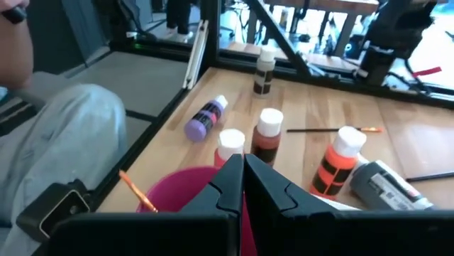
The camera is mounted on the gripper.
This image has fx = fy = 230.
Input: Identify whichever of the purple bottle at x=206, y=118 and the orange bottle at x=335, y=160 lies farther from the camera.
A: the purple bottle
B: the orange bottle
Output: A
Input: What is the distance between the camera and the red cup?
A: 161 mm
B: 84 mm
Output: A
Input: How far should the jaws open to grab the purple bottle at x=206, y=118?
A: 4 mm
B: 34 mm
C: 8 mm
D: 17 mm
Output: B
